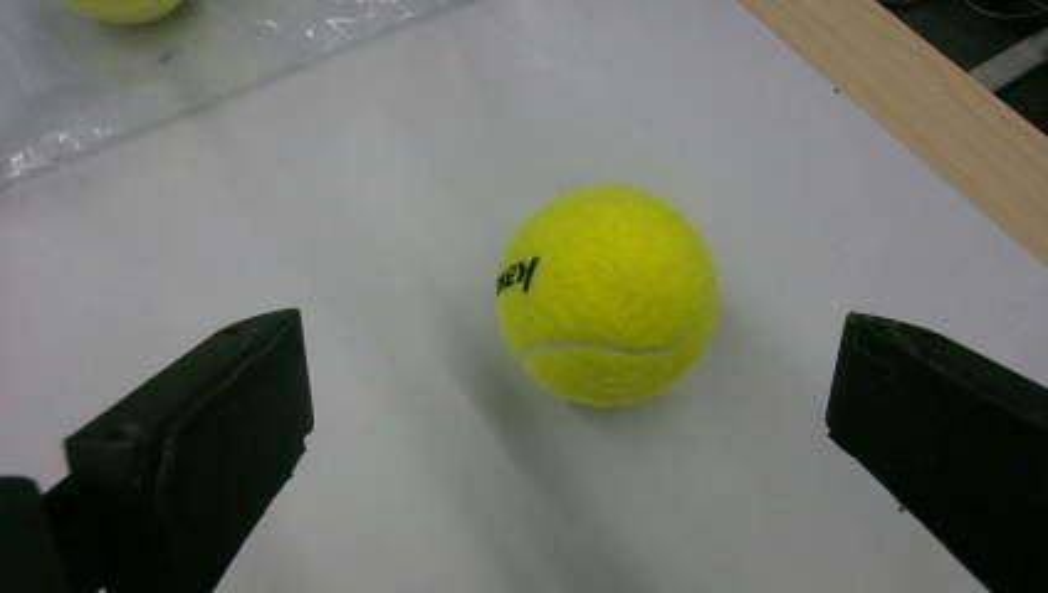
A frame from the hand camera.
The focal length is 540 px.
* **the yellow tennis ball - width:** 59 mm
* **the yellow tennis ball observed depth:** 129 mm
